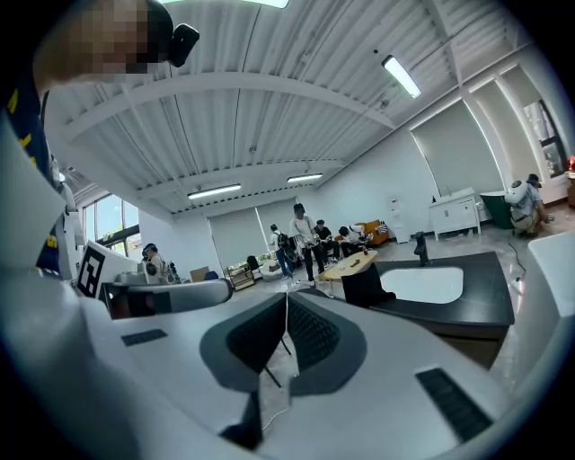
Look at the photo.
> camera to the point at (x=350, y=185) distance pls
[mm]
4240 mm.
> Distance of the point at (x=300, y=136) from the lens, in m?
2.381 m.
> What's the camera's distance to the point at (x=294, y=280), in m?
3.377 m.
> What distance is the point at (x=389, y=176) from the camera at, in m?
3.055 m.
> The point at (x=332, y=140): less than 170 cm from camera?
Nope.
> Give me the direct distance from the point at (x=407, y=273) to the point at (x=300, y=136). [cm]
275.6 cm.
